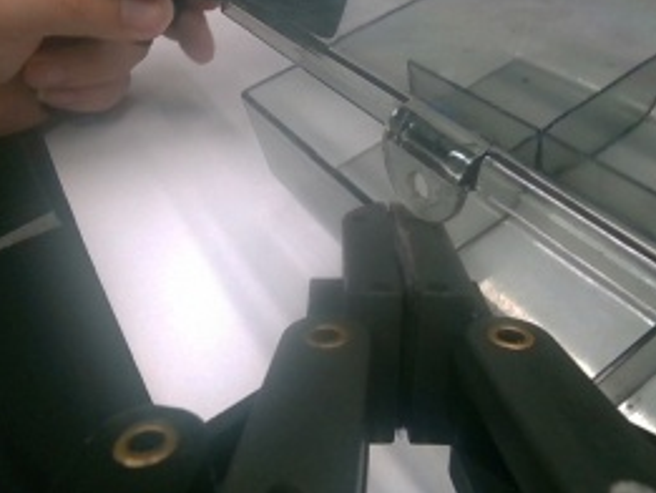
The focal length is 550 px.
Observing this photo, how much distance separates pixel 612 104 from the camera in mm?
167

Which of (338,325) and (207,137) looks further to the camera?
(207,137)

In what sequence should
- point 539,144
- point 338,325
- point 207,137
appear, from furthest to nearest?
point 207,137 > point 539,144 > point 338,325

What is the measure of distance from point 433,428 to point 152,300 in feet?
0.410

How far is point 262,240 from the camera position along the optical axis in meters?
0.184

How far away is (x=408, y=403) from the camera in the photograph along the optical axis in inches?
3.07

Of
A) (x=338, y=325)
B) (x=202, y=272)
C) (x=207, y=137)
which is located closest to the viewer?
(x=338, y=325)

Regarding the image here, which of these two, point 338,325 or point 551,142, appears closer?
point 338,325

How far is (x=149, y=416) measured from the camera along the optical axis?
6.0 centimetres

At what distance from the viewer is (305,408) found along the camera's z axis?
0.059 m

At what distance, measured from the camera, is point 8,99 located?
0.234 m

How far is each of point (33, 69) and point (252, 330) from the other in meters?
0.145

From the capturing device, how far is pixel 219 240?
0.189 meters

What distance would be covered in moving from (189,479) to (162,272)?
0.465ft

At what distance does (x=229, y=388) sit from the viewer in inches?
5.87

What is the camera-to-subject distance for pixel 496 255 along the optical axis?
6.14 inches

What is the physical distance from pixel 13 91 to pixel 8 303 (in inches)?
4.14

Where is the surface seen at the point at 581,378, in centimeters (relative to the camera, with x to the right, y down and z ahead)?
(2.9, 1.5, 6.2)

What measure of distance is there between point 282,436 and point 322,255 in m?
0.120

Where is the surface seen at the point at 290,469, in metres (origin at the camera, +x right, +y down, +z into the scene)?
(-0.003, 0.021, 0.051)

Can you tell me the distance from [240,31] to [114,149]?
0.100 metres

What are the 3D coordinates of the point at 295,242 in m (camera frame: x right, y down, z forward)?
(-0.011, -0.001, 0.180)

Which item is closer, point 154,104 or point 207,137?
point 207,137
